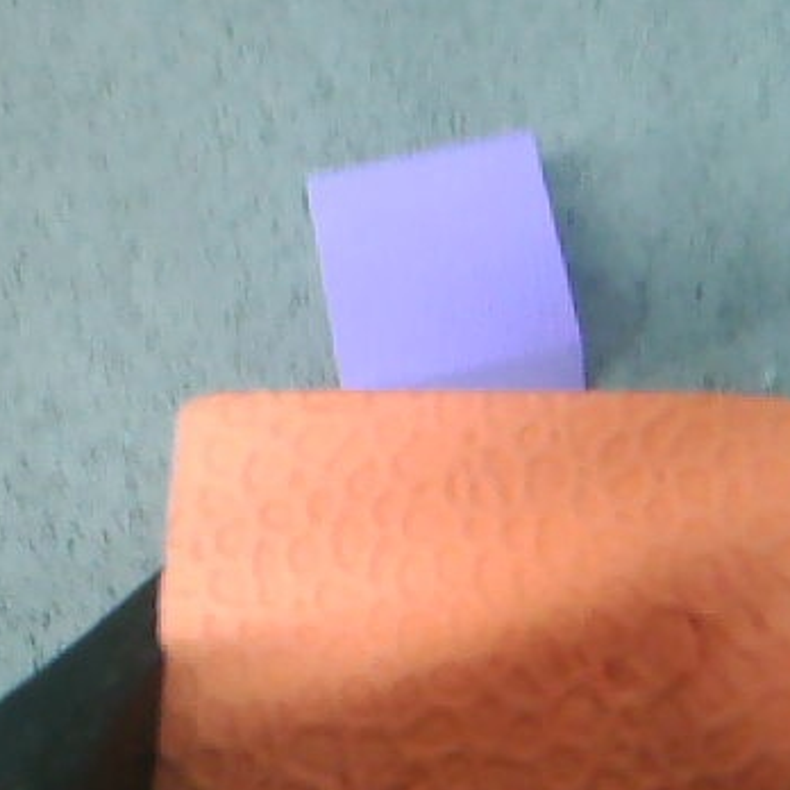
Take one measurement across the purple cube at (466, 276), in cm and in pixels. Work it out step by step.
Actual size ≈ 5.8 cm
Endpoints: (328, 305), (561, 258)
Apparent size = √((561 - 328)² + (305 - 258)²) = 238 px
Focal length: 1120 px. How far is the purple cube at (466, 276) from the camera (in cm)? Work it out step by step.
Depth = focal length · actual size / apparent size = 1120 · 5.8 / 238 = 27.3 cm
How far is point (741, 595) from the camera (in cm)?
9.4
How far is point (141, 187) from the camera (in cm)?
35.3
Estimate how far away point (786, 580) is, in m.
0.095
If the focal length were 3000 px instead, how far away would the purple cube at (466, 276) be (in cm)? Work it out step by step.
Depth = focal length · actual size / apparent size = 3000 · 5.8 / 238 = 73.1 cm
